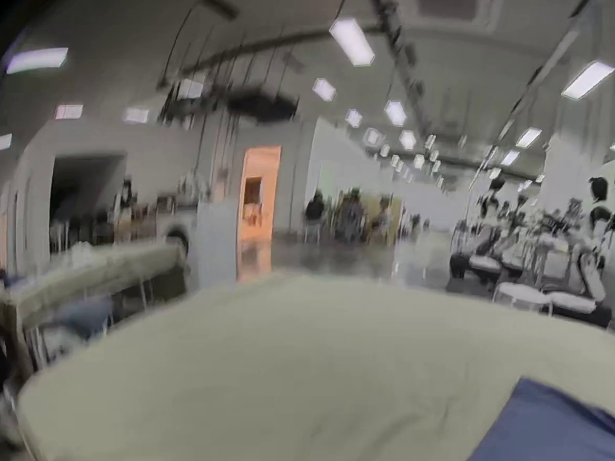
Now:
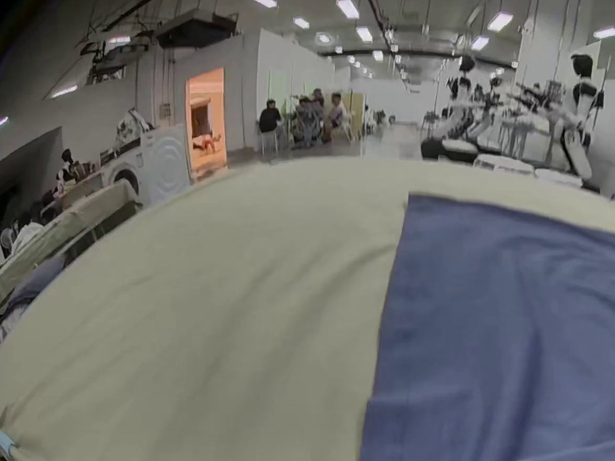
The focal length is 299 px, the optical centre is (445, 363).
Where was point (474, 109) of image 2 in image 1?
[501, 227]
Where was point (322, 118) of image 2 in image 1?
[363, 218]
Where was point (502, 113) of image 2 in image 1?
[525, 233]
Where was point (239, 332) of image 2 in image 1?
out of view
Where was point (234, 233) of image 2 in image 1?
[289, 374]
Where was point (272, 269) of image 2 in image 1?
[325, 429]
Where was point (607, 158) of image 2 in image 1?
out of view
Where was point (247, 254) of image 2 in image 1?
[303, 406]
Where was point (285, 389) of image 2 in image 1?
out of view
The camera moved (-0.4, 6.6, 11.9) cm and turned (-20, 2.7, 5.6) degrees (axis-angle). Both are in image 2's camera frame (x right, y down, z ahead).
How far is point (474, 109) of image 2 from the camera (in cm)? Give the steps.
In image 1: (501, 227)
Lens distortion: too large to triangulate
Depth by eye ≈ 280.2 cm
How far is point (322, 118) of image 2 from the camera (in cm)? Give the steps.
In image 1: (363, 218)
Lens distortion: too large to triangulate
Depth by eye ≈ 437.5 cm
